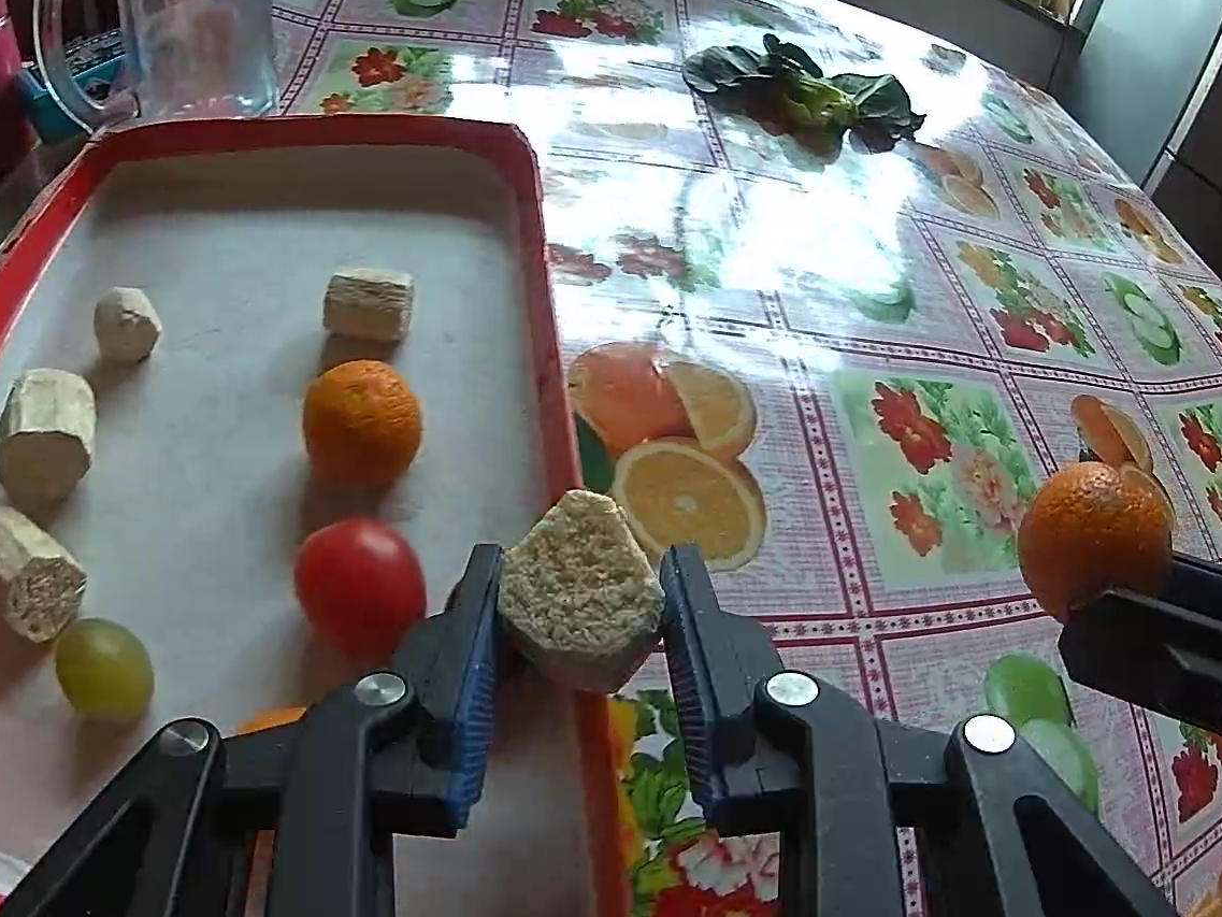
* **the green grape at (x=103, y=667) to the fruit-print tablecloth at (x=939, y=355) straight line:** 0.32 metres.
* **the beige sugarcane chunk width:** 0.03 metres.
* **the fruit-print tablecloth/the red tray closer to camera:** The red tray.
